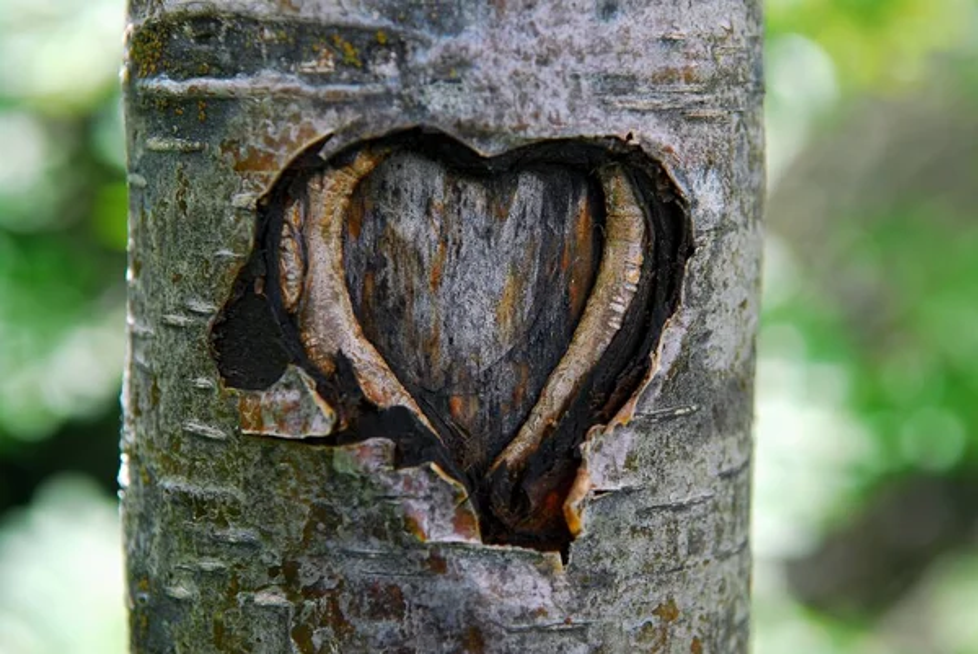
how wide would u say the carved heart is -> Around 9.5 centimetres across.
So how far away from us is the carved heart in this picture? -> Maybe 40.8 centimetres.
